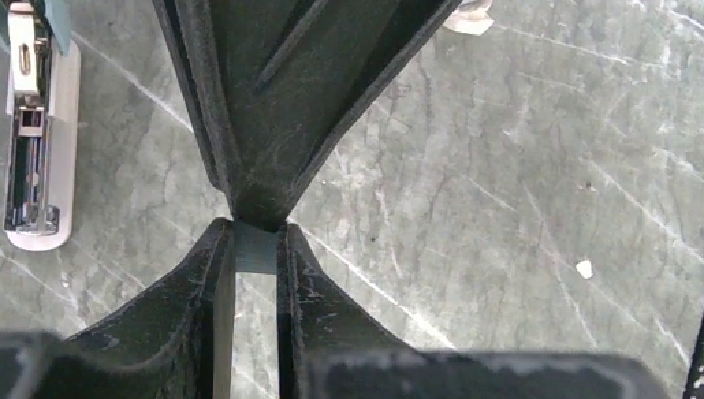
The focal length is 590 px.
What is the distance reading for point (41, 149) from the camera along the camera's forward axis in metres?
0.254

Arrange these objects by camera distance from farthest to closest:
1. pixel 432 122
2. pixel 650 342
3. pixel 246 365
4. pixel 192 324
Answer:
1. pixel 650 342
2. pixel 432 122
3. pixel 246 365
4. pixel 192 324

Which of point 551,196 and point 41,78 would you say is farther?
point 551,196

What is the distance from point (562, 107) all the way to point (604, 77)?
0.031m

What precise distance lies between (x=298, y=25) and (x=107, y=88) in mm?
205

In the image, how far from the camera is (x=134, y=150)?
28.6cm

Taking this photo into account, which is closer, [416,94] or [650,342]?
[416,94]

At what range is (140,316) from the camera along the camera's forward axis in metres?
0.084

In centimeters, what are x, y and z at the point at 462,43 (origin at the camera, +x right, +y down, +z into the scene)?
(5.9, -8.5, 32.2)

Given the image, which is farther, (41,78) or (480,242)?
(480,242)

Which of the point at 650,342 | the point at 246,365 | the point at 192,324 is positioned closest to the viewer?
the point at 192,324

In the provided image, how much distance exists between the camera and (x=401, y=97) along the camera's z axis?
12.39 inches

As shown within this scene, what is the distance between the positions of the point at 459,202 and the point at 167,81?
0.542 feet

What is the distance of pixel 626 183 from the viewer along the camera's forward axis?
34.1cm

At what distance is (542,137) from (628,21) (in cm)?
8.5

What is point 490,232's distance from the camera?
12.77 inches

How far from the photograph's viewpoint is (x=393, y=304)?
1.027 ft

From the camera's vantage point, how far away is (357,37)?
0.121 metres

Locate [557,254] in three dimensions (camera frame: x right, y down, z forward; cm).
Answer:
(10.8, 2.9, 33.2)

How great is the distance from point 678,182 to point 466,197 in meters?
0.123

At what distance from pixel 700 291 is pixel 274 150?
0.309m

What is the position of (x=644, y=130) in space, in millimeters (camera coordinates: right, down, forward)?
(160, -39, 344)

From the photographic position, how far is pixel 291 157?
13.0cm
